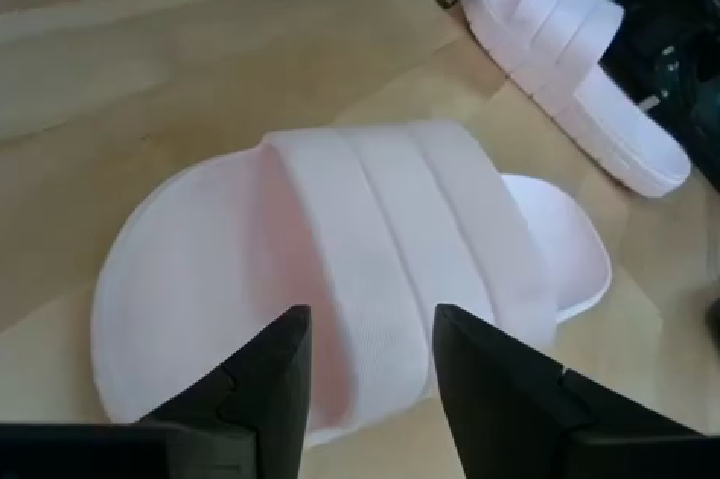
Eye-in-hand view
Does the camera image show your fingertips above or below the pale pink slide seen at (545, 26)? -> below
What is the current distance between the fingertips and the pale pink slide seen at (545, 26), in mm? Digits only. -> 335
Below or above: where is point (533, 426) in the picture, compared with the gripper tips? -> below
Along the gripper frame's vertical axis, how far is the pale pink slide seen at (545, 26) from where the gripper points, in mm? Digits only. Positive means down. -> -79
